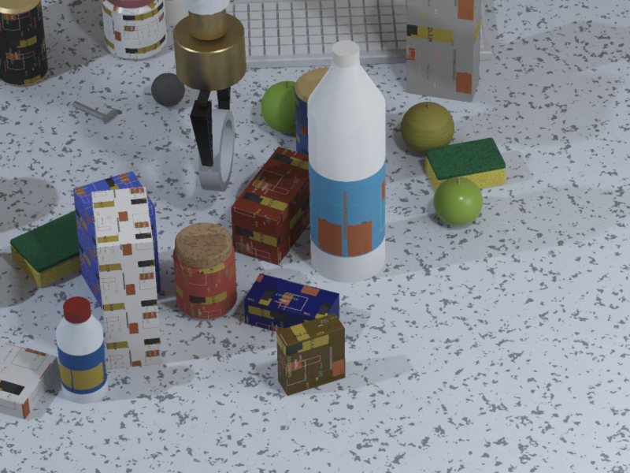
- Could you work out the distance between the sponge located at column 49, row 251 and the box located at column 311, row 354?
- 0.37 meters.
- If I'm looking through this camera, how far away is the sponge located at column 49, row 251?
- 3.12 meters.
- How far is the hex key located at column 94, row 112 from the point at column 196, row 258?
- 0.41 meters.
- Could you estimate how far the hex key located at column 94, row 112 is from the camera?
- 3.35 meters.
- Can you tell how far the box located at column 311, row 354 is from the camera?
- 2.95 meters.
